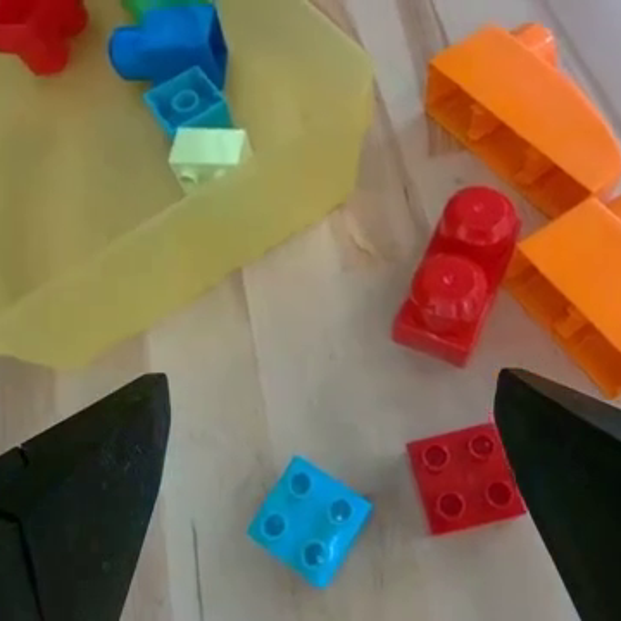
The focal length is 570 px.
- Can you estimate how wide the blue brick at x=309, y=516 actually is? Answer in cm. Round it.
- 3 cm
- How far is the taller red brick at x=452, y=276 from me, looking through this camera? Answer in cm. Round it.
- 20 cm
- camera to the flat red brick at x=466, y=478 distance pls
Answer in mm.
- 186 mm
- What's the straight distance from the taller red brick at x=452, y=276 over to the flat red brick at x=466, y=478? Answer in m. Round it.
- 0.07 m
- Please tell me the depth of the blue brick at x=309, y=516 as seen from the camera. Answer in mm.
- 188 mm
